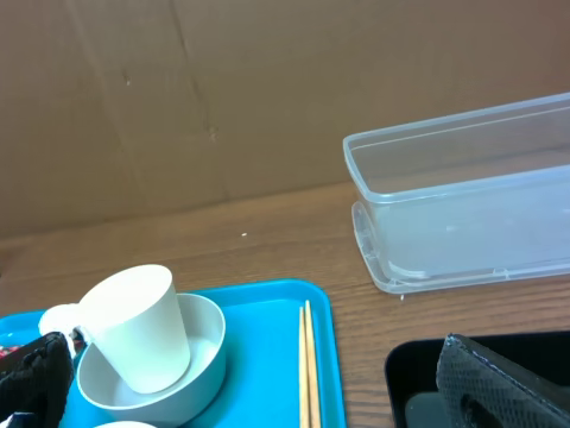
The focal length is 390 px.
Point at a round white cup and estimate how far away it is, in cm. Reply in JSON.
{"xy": [131, 319], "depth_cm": 27.2}
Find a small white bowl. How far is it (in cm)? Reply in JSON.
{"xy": [168, 408], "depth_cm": 26.8}
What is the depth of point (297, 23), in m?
0.520
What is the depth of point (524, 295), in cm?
33.2
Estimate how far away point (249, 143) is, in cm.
60.7
